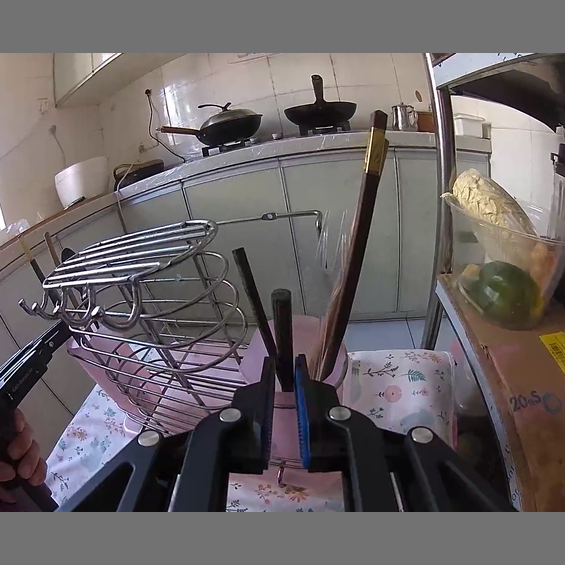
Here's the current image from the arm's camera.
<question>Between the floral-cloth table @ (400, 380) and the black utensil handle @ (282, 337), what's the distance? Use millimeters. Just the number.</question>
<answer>234</answer>
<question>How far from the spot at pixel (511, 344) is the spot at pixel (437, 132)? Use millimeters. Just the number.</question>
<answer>353</answer>
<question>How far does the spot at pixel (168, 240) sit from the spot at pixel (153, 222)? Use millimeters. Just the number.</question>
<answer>1058</answer>
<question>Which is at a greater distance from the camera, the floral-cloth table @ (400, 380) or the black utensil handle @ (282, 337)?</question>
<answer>floral-cloth table</answer>
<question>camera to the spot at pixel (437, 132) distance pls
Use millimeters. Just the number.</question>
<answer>340</answer>
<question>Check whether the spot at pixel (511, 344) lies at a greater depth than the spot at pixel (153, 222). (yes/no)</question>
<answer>no</answer>
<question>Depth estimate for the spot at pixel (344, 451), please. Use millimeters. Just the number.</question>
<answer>62</answer>
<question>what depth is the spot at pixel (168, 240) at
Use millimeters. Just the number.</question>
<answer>133</answer>
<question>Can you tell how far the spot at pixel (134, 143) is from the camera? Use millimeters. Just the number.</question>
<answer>1391</answer>
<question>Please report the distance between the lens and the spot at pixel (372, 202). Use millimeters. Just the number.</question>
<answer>110</answer>
